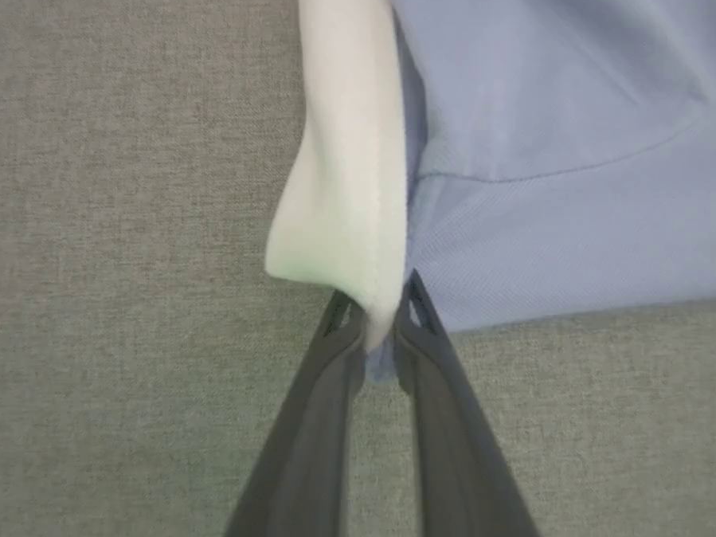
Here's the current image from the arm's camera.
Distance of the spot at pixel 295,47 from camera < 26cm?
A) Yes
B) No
A) Yes
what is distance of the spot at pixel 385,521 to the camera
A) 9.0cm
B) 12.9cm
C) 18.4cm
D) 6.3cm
B) 12.9cm
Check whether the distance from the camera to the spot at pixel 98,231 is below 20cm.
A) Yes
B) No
A) Yes
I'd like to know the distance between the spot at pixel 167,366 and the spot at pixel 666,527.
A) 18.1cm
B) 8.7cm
A) 18.1cm
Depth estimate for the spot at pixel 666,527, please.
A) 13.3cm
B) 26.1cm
A) 13.3cm
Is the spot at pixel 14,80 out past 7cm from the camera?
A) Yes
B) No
A) Yes
